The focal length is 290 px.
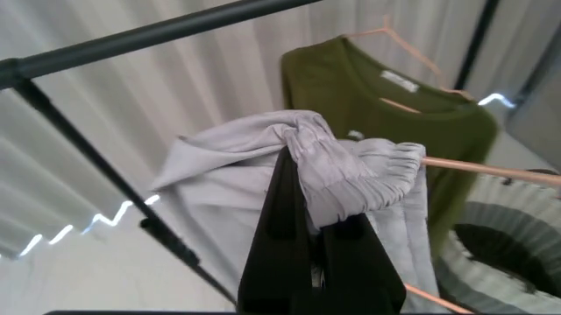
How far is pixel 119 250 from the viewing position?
145.3cm

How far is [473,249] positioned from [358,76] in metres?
1.012

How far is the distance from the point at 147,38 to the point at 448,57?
1444 millimetres

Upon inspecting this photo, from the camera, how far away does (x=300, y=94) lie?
64.2 centimetres

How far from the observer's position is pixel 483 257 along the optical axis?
1.113m

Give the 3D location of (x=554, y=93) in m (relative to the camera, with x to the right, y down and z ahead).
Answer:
(1.300, -0.313, 1.326)

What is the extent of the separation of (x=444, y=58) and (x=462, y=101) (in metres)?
1.125

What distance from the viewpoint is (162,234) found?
68.0 centimetres

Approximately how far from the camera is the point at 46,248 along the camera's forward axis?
1533 mm

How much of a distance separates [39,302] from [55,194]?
1.688ft

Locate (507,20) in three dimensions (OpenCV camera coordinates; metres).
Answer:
(1.044, -0.636, 1.282)

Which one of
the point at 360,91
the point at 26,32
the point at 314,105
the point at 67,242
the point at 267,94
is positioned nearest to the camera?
the point at 360,91

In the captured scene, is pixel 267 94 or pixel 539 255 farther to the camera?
pixel 267 94

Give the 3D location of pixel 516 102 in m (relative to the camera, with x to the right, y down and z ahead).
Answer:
(1.361, -0.324, 1.604)

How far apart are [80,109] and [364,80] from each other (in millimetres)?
1122

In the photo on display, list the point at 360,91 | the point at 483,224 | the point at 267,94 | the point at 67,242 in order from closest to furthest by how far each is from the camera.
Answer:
the point at 360,91 < the point at 483,224 < the point at 267,94 < the point at 67,242

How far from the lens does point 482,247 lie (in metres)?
1.098

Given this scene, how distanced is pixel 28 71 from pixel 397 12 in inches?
48.61

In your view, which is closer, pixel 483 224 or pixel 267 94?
pixel 483 224

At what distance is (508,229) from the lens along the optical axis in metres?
1.007

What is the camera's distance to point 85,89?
1064 mm

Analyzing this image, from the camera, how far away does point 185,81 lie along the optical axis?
1.163 metres

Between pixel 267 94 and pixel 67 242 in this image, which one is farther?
pixel 67 242
